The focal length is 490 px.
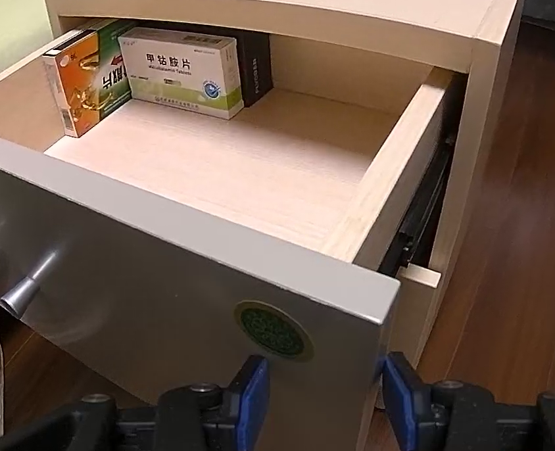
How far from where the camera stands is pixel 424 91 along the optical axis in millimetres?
252

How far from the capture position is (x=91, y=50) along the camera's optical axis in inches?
15.68

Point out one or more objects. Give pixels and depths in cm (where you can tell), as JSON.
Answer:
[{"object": "orange-and-green box", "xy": [87, 86], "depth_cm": 40.9}, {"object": "black box", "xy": [256, 66], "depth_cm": 42.2}, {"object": "metal knob", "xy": [25, 290]}, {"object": "white medicine box", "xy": [185, 77], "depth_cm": 41.3}]

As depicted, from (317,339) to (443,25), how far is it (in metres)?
0.213

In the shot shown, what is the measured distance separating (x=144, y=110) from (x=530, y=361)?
0.600 meters

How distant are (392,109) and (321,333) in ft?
1.055

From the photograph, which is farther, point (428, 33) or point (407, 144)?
point (428, 33)

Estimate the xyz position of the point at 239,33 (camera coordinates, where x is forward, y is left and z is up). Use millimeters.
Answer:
(389, 34, 161)

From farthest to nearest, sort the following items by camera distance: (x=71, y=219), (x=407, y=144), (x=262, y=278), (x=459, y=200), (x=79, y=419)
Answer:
(x=459, y=200) → (x=407, y=144) → (x=71, y=219) → (x=262, y=278) → (x=79, y=419)

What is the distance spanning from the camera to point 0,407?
562mm

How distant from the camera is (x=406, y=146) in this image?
0.672 feet

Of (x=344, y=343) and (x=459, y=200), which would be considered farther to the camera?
(x=459, y=200)

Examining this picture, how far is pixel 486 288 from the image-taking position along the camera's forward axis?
72.2 cm

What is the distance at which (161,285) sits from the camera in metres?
0.154

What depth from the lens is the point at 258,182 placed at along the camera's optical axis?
13.37 inches

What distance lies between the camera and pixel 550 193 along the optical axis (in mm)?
877

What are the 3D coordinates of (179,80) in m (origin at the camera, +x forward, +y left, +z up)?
(0.418, 0.089, 0.128)
